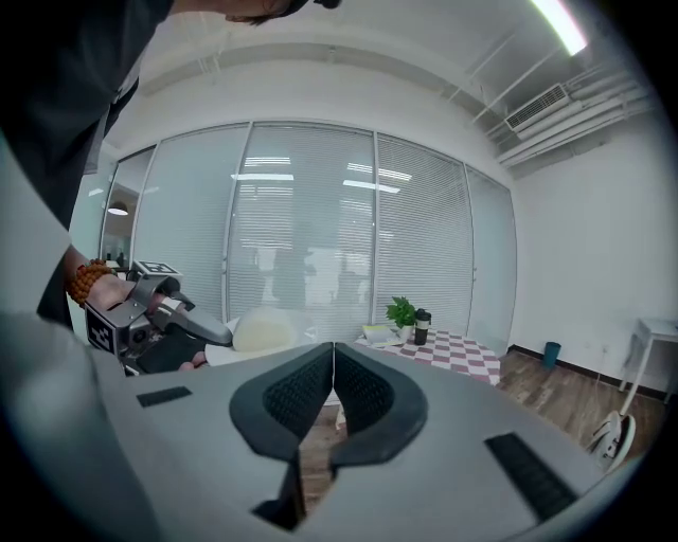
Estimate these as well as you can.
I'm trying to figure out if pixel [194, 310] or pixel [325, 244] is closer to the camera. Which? pixel [194, 310]
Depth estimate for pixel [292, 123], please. 109.5 cm
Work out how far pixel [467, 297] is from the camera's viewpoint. 132.6 cm
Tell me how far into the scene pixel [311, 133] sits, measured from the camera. 113.1 cm
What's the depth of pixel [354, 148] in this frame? 118.3 cm
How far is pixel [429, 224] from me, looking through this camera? 126.9 cm
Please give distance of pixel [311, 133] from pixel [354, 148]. 39.1 cm
